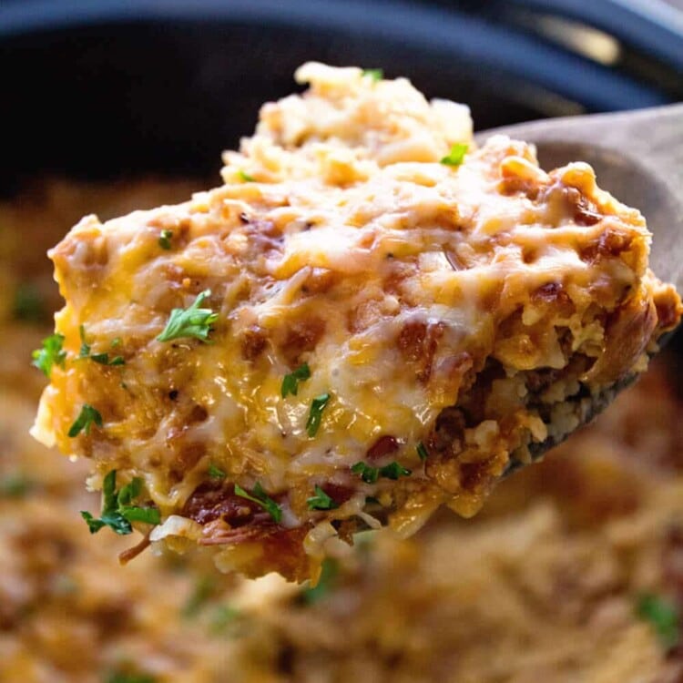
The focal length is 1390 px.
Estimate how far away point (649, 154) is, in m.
0.270
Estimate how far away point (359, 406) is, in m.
0.213
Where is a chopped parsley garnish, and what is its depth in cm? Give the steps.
Pixel: (120, 507)
Edges: (81, 514), (155, 507)
Size in the image = √((155 - 81)² + (514 - 507)²) = 74 px
Real size ≈ 1.2 cm
Depth = focal length · real size / size in the image = 1390 · 1.2 / 74 = 22.5 cm
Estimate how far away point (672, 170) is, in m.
0.265
